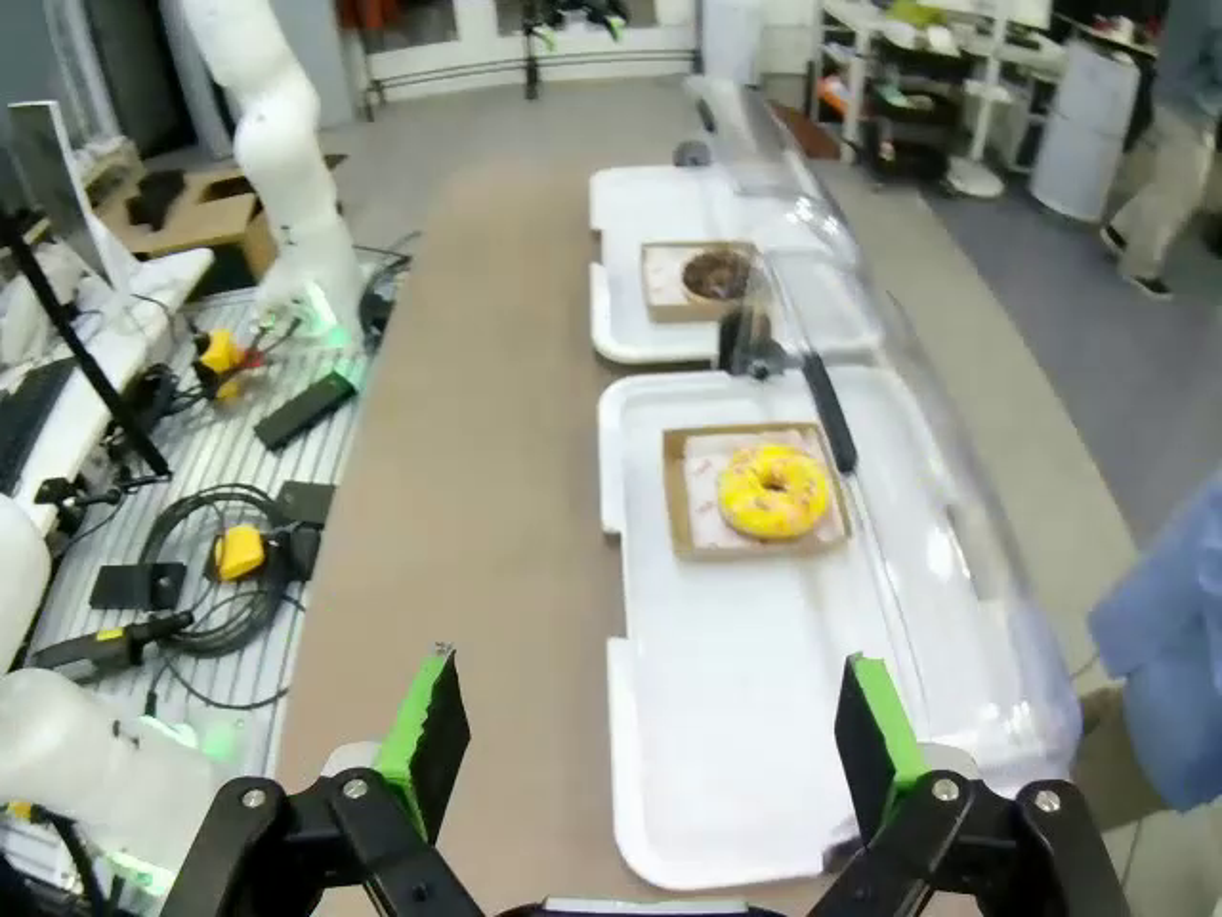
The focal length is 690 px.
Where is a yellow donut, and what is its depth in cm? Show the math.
Pixel: (774, 491)
Edge pixels: (718, 492), (829, 492)
Apparent span = 829 − 718 = 111 px
Actual span ≈ 9.2 cm
Distance = focal length × actual span ÷ apparent span = 690 × 9.2 ÷ 111 = 57.2 cm
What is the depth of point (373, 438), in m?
0.668
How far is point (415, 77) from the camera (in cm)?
375.4
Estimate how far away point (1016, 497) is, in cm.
164.3
